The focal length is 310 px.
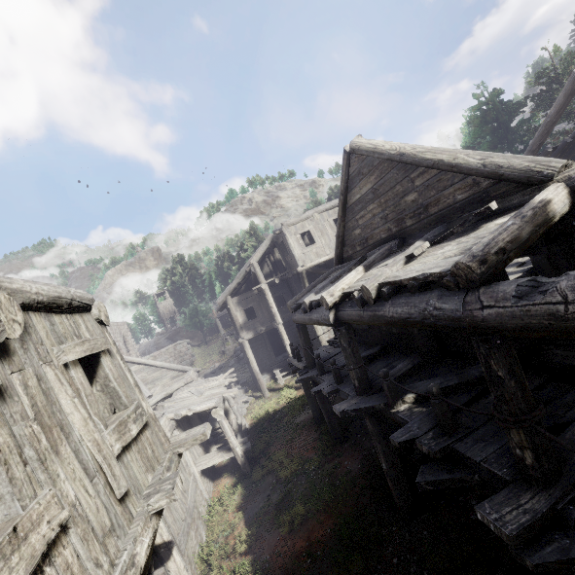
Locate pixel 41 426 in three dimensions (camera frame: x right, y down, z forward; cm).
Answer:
(-218, 123, 271)

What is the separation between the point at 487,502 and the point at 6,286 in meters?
5.81

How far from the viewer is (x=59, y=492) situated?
2.51 m

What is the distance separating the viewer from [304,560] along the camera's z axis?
832 centimetres

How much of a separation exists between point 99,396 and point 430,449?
5063 mm

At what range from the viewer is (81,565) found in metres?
2.44

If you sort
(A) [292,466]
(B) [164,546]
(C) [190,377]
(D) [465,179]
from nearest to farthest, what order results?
1. (D) [465,179]
2. (B) [164,546]
3. (A) [292,466]
4. (C) [190,377]

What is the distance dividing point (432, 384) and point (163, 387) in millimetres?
21606

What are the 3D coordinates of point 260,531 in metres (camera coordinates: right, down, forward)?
(-0.94, 8.34, 10.67)

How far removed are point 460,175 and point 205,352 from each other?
142ft

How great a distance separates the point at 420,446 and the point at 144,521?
164 inches

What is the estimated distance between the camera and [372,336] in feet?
36.8

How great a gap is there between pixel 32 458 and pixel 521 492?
5019 mm

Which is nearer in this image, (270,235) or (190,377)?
(190,377)

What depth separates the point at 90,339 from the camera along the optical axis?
13.8ft

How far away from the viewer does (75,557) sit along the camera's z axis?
242 cm

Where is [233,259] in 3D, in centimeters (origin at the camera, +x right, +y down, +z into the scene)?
(-1357, -707, 7687)

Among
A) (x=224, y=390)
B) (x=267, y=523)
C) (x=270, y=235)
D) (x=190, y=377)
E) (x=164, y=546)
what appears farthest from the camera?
(x=270, y=235)

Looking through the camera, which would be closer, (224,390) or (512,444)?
(512,444)

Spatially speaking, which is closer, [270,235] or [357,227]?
[357,227]

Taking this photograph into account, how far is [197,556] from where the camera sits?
35.8ft

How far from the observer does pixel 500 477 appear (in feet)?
13.3

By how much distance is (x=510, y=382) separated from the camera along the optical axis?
373 centimetres
